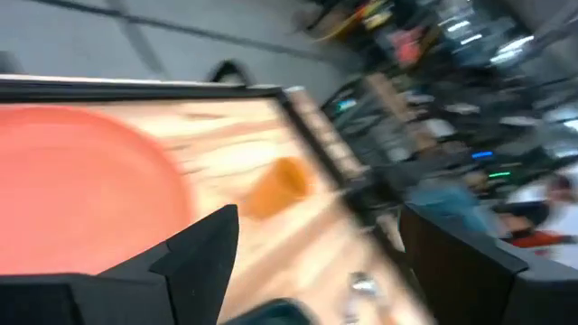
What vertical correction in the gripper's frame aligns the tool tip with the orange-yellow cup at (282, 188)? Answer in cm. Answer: down 12.6cm
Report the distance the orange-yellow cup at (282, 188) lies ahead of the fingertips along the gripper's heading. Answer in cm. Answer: approx. 30.5cm
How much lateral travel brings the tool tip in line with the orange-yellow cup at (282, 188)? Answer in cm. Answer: left 2.6cm
